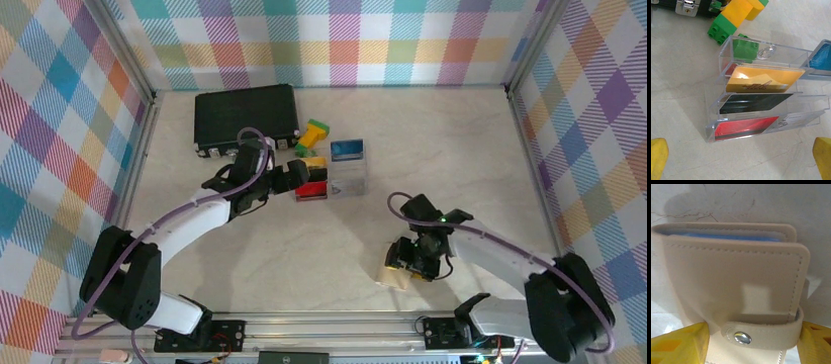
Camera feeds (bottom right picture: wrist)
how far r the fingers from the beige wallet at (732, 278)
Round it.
My estimate: 0.04 meters.
